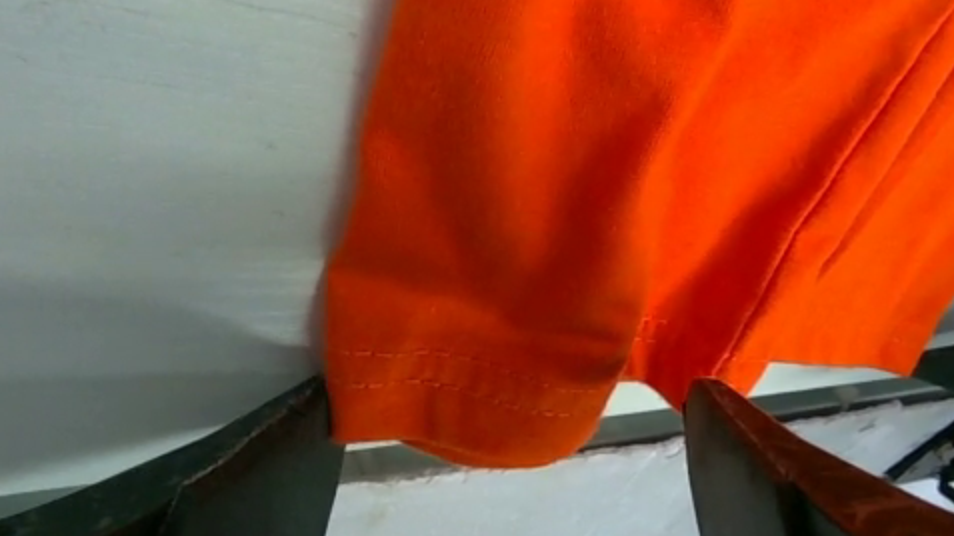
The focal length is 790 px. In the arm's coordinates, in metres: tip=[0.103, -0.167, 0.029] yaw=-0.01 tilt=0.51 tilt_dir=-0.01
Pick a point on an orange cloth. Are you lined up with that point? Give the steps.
Orange cloth: pixel (733, 81)
Spot straight below the gripper: (508, 392)
Error right in the image ~ 0.051 m
Error up in the image ~ 0.047 m
Image right, in the arm's axes = (cos(yaw), sin(yaw)) = (cos(-0.01), sin(-0.01)) = (1.000, -0.010)
Image up, in the arm's axes = (-sin(yaw), cos(yaw)) = (0.010, 1.000)
Move = error right * image right + error up * image up = 0.051 * (1.000, -0.010) + 0.047 * (0.010, 1.000) = (0.051, 0.046) m
Target = tip + move = (0.103, -0.167) + (0.051, 0.046) = (0.154, -0.121) m
Length of the move = sqrt(0.051**2 + 0.046**2) = 0.069 m
Lined up (within 0.02 m)? 0.069 >= 0.02, so no
